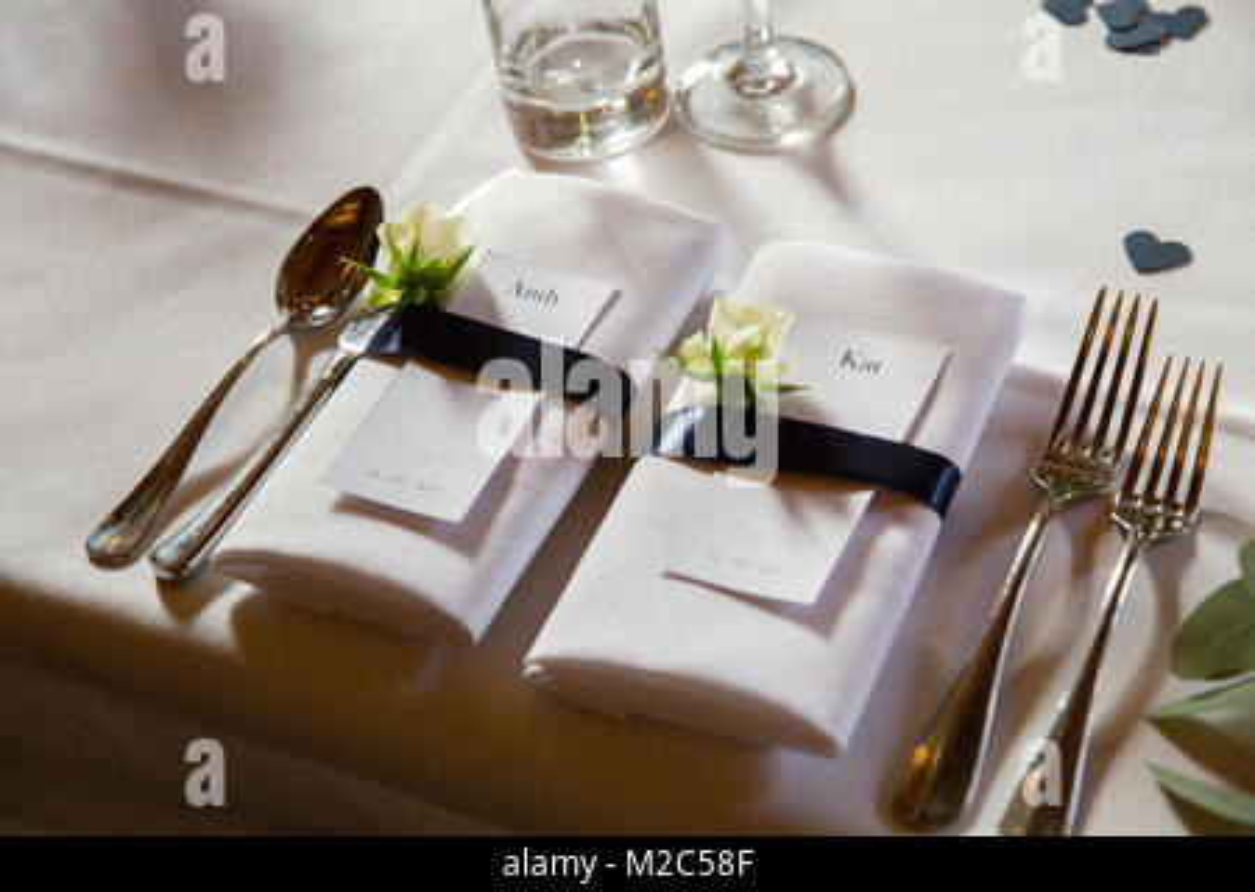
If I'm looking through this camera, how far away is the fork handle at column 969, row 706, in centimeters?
64.4
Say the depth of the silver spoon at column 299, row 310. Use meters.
0.801
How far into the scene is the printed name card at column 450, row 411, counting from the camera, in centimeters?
70.7
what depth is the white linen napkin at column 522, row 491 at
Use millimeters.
686
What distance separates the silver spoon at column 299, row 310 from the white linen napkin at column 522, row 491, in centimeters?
15.9
